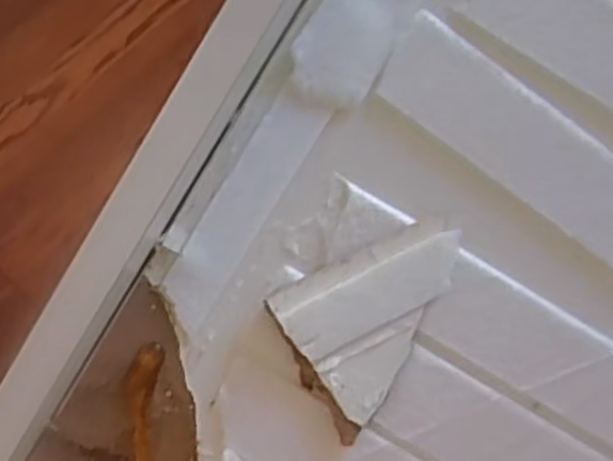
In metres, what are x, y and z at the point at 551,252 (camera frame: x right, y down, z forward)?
(0.078, 0.007, 0.255)

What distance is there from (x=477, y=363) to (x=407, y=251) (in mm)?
44

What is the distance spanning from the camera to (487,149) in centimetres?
24.7

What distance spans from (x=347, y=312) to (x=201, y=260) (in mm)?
49

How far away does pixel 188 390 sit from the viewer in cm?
25.5

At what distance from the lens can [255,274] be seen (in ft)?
0.821

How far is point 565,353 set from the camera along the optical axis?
25.5cm

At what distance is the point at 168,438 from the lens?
258 millimetres

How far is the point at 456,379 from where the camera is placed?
0.256m

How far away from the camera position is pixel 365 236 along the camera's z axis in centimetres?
24.7

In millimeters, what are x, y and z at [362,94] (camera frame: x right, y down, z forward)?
(17, -42, 244)

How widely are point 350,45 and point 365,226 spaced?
0.056 meters

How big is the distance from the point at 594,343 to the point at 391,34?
0.385 feet

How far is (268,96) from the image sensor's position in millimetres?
244

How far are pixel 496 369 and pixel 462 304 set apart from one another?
0.079 ft

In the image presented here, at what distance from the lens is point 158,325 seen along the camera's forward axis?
25.2 cm

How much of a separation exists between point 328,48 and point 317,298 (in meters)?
0.077

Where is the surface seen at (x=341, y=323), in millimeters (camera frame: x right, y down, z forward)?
(11, 29, 247)
